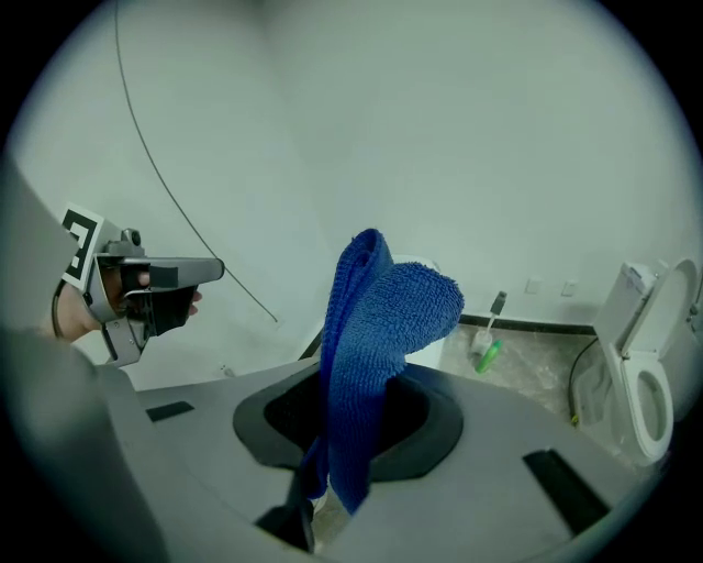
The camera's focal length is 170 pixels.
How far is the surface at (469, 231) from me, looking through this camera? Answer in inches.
Around 27.6 inches.
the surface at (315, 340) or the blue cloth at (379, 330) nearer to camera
It's the blue cloth at (379, 330).
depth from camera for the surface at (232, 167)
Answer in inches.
21.5 inches.
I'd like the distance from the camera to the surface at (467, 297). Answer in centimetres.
That's 89.2 centimetres.
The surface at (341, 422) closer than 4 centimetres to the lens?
No.
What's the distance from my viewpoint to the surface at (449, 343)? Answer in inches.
About 35.8 inches from the camera.
